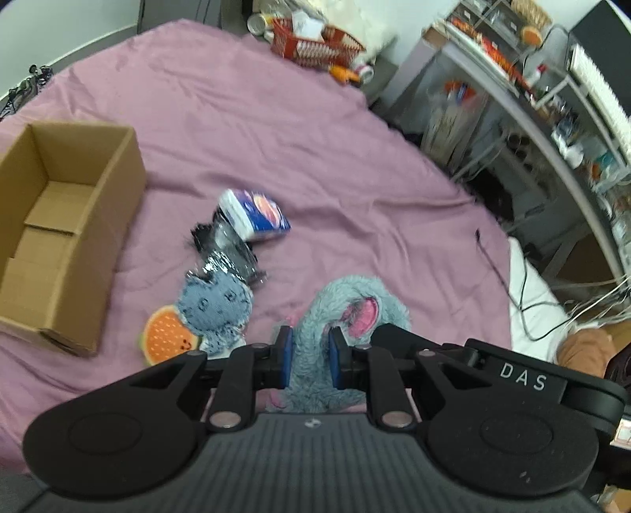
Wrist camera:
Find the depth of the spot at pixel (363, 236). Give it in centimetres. Maybe 35.8 cm.
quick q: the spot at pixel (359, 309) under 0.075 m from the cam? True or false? False.
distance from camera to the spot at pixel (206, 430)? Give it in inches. I'd estimate 2.2 in.
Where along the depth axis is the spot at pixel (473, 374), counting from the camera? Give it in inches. Its depth is about 3.0 in.
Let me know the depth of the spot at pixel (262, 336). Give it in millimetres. The depth is 272 mm.
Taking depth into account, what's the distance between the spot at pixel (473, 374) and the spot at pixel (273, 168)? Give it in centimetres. ~33.3 cm
